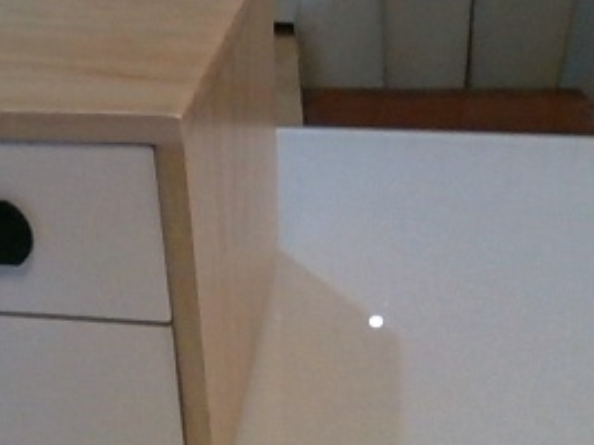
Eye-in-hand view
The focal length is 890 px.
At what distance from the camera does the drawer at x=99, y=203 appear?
It's about 13.4 in away.
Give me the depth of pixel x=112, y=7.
Maybe 17.4 in.
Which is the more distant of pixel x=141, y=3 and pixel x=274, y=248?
Pixel x=274, y=248.
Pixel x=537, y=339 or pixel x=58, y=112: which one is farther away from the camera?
Pixel x=537, y=339 is further away.
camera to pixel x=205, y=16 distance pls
Looks like 16.9 in.
